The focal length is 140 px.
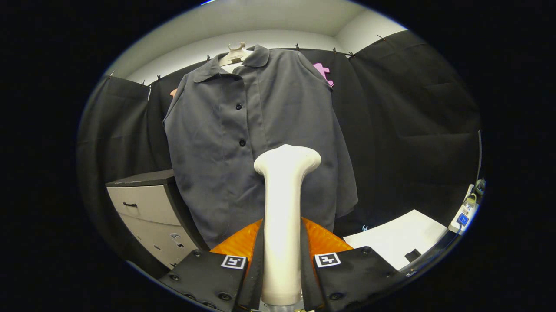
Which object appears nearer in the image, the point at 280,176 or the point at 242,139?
the point at 280,176

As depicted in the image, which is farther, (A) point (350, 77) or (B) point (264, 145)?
(A) point (350, 77)

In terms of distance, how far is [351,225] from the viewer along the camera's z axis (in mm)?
1090

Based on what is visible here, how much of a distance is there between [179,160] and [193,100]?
0.633 feet

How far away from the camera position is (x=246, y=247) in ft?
0.28

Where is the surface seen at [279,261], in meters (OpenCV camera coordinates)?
(-0.002, 0.081, 0.076)

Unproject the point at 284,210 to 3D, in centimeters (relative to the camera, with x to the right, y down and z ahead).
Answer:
(0.3, 4.8, 11.6)

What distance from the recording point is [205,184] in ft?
1.00

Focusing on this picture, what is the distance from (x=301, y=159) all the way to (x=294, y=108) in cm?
20.4

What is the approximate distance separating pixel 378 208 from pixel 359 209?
0.20 m

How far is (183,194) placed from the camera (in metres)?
0.29

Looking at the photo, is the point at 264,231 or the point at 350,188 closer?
the point at 264,231

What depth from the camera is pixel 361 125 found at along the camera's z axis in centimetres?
99.4

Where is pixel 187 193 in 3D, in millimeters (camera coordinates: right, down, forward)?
(-237, 93, 294)

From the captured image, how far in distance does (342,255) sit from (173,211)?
442mm

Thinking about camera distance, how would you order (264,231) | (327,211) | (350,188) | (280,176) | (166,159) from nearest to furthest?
(264,231)
(280,176)
(327,211)
(350,188)
(166,159)

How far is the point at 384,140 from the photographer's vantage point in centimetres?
90.8

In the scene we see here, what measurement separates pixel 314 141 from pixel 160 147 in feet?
4.12

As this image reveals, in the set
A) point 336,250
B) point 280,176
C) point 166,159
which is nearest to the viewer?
point 336,250

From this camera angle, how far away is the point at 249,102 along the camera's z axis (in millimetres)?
305

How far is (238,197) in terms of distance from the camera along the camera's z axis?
1.011 ft

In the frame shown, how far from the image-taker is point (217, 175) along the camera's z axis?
0.31 meters

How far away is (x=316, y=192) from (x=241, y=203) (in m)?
0.17
